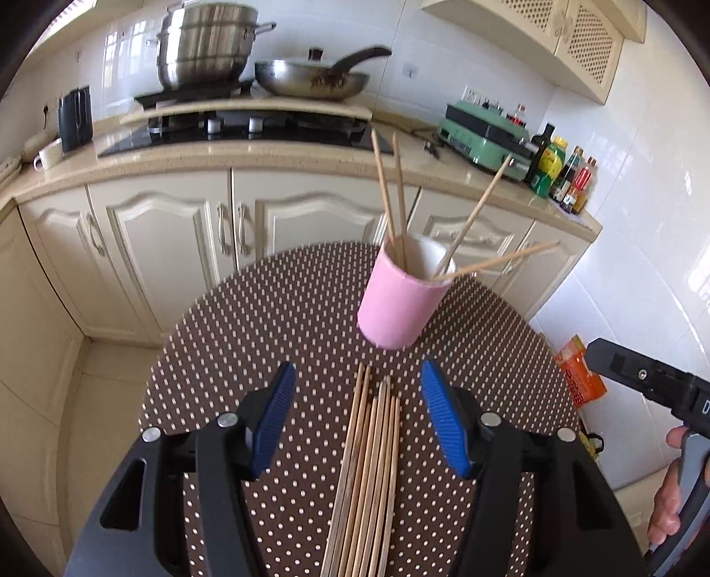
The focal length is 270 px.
Does the spot at pixel (282, 397) appear closer to the camera than the spot at pixel (277, 526) in this picture? Yes or no?
=> yes
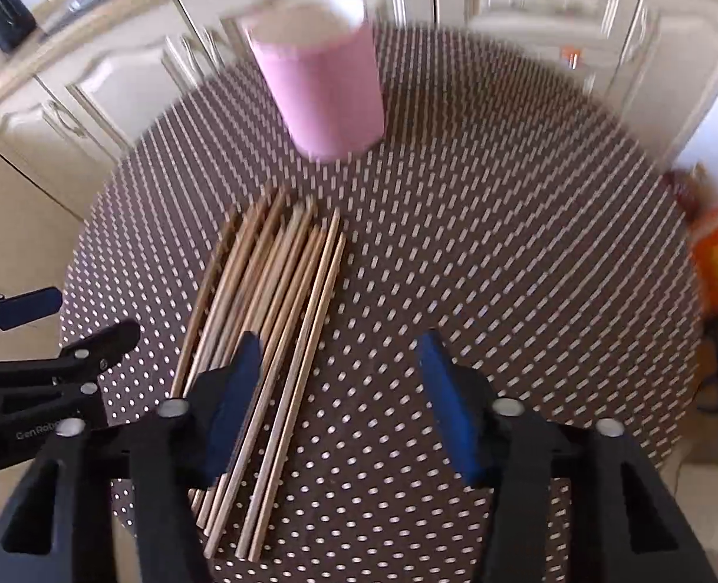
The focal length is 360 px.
Does the spot at pixel (468, 377) appear closer to the camera than the spot at pixel (471, 280) in this picture? Yes or no?
=> yes
